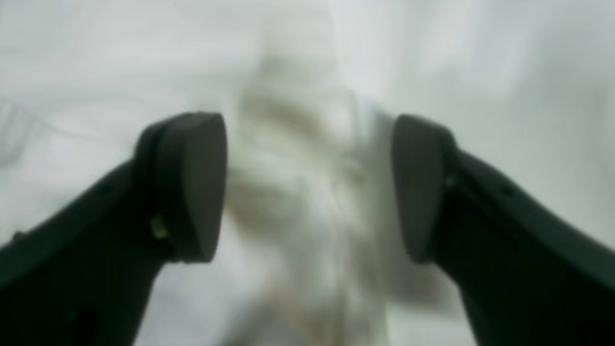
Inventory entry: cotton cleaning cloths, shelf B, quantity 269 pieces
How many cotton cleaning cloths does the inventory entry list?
The entry lists 269 pieces.
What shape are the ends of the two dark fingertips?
Blunt with rounded corners
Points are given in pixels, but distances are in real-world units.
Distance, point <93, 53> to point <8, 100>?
Looks like 5.3 cm.
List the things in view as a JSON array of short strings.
["left gripper finger", "right gripper finger", "crumpled pale cloth-like material"]
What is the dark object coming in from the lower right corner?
It is one of the gripper's fingers.
